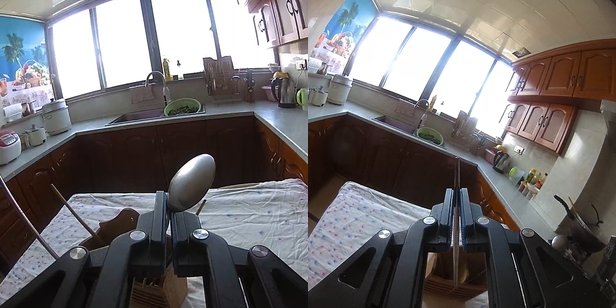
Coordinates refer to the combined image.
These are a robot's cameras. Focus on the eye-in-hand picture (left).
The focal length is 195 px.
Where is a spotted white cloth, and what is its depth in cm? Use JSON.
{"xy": [272, 223], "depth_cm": 38.2}
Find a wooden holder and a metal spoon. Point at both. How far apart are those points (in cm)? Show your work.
Wooden holder: pixel (161, 292), depth ≈ 18.8 cm
Metal spoon: pixel (193, 182), depth ≈ 10.0 cm
Difference in the image plane ≈ 16.0 cm
Depth difference = 18.8 − 10.0 = 8.8 cm
Total distance = √(difference in the image plane² + depth difference²) = √(16.0² + 8.8²) = 18.3 cm
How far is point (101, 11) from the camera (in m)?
1.815
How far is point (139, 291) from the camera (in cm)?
21.2
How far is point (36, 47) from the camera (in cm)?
174.4
